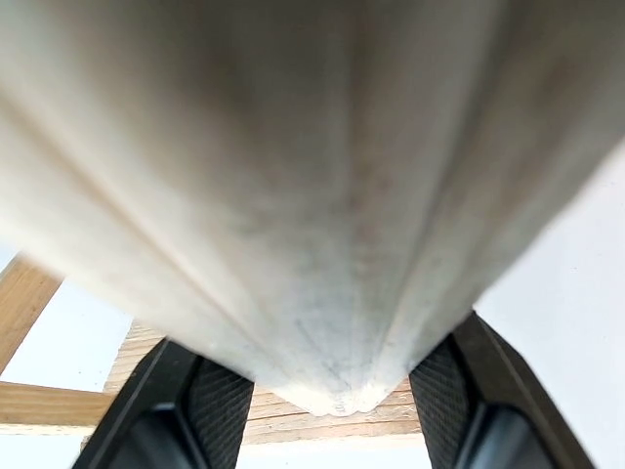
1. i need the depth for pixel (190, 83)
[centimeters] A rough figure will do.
3cm from the camera.
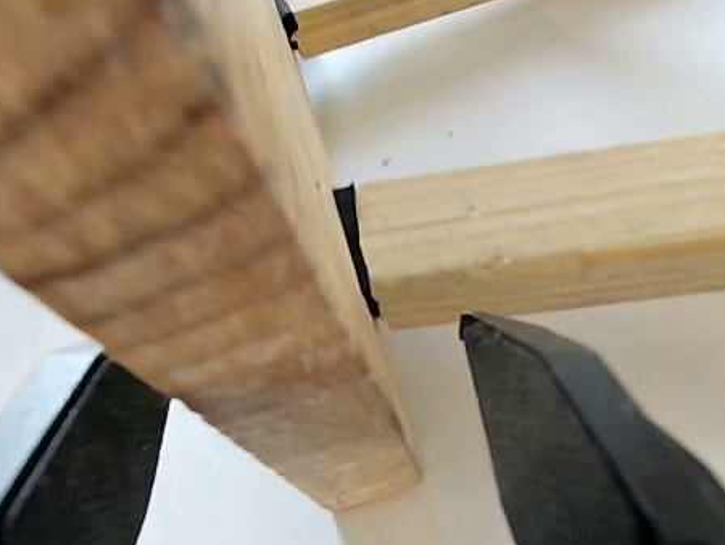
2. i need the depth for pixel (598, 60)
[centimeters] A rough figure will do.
19cm from the camera.
